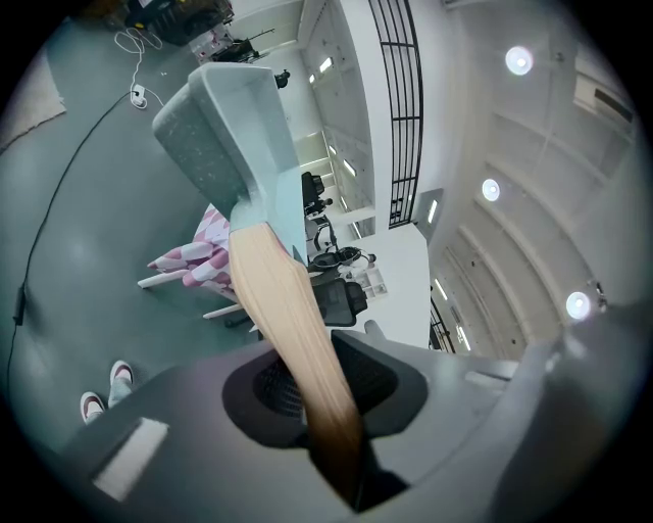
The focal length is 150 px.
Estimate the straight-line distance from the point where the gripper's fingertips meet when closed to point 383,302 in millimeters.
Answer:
3736

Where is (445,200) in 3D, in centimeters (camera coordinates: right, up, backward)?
(416.0, 196.1, -419.9)

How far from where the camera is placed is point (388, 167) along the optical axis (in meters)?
3.079

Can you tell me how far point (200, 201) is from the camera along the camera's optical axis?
1167 mm

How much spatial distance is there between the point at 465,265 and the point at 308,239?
689.0 cm

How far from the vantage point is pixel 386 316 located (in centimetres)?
324.8

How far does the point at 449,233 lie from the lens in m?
5.624

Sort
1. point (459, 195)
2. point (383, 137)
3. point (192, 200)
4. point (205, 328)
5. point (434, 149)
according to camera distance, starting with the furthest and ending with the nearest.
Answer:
1. point (459, 195)
2. point (434, 149)
3. point (383, 137)
4. point (192, 200)
5. point (205, 328)

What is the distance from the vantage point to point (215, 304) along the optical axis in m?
1.084

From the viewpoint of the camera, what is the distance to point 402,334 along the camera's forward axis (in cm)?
297.9

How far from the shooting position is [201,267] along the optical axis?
38.3 cm

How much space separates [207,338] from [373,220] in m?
4.683

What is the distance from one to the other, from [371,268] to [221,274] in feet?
12.655

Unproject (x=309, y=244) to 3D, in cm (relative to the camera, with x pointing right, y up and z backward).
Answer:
(-29.7, 32.5, -353.7)

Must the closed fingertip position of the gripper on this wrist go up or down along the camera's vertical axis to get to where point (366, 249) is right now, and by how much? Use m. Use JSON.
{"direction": "up", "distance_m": 0.315}

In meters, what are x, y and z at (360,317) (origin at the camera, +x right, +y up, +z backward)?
(0.878, -1.347, -3.342)

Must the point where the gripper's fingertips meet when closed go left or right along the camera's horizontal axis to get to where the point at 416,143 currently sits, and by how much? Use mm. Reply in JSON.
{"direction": "right", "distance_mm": 2231}

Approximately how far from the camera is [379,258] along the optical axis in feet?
13.556

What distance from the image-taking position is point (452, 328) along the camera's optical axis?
5.706 metres

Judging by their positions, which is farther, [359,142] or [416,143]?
[359,142]

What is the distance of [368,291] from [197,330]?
3.415 metres

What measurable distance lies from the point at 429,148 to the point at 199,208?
4858 mm

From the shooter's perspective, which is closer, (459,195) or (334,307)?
(334,307)

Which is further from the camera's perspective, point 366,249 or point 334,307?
point 366,249

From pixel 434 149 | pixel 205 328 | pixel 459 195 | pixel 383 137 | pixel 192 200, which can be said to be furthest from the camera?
pixel 459 195

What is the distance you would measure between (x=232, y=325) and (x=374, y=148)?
375.3 cm

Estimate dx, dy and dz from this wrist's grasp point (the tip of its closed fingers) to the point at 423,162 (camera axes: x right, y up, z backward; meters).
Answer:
(2.726, 2.634, -3.186)
